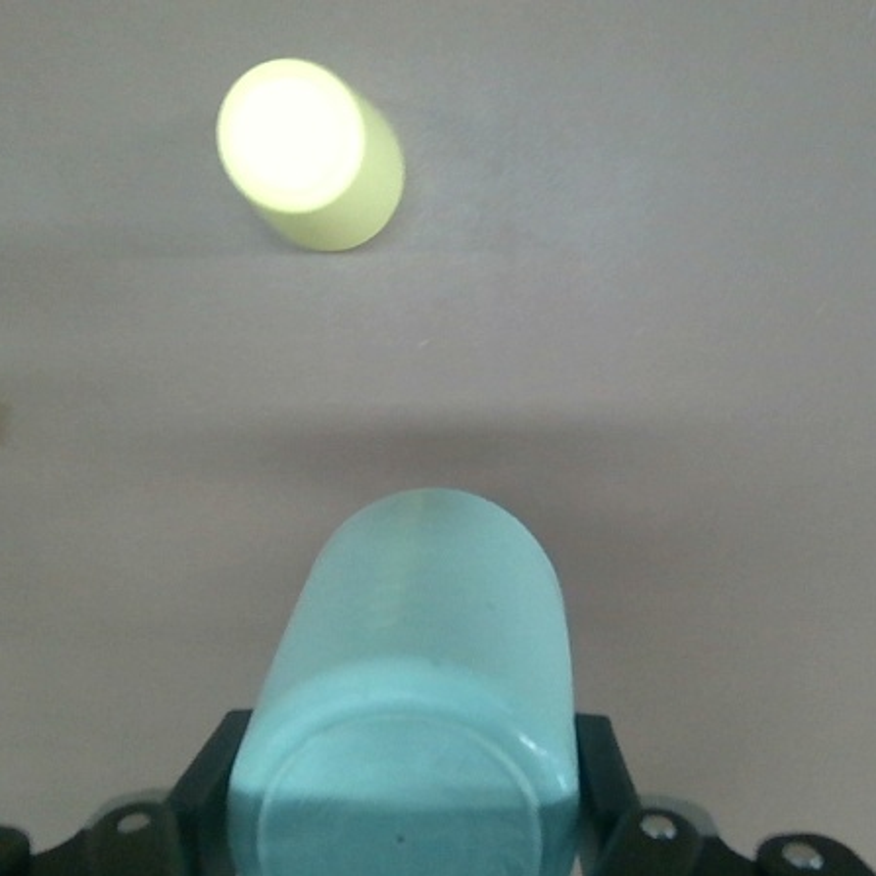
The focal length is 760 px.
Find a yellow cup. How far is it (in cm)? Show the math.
Location: (308, 155)
Edge pixels: (257, 208), (365, 100)
Size in the image = sqrt((365 - 257)^2 + (208 - 100)^2) = 153 px
Actual size: about 6.0 cm
Depth = focal length * actual size / size in the image = 760 * 6.0 / 153 = 29.8 cm
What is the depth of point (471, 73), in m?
0.363
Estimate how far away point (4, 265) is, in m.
0.379
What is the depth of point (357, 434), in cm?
40.0
